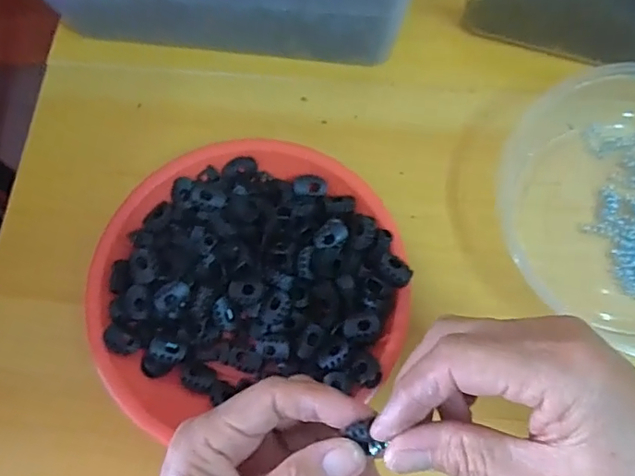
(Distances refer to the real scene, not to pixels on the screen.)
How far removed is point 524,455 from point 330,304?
15.4cm

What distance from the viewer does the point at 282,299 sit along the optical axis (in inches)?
12.60

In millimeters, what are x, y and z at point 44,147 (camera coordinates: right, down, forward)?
(-206, -69, 397)

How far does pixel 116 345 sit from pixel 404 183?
216mm

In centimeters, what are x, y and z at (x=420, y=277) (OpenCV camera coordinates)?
(7.1, 2.7, 36.1)

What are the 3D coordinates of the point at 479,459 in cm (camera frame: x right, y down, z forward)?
(6.0, 8.3, 19.7)

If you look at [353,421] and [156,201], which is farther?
[156,201]

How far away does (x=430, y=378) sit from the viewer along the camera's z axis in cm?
20.0

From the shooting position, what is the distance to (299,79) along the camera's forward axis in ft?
1.291

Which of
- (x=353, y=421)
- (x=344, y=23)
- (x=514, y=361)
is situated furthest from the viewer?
(x=344, y=23)

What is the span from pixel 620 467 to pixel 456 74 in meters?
0.294

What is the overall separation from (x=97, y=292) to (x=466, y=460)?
0.239m

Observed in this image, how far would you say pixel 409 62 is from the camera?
0.395 m

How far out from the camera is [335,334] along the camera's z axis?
1.052 ft

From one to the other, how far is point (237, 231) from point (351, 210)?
7.4 cm

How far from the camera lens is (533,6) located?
0.371 meters

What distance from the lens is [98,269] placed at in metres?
0.332

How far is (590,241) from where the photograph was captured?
35.1 centimetres

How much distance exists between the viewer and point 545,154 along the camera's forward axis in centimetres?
36.9

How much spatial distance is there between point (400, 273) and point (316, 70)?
0.173 metres

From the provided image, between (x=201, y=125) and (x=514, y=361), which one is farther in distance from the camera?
(x=201, y=125)

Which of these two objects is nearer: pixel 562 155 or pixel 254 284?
pixel 254 284

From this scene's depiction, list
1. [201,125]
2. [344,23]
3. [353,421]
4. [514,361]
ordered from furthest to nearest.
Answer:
1. [201,125]
2. [344,23]
3. [353,421]
4. [514,361]
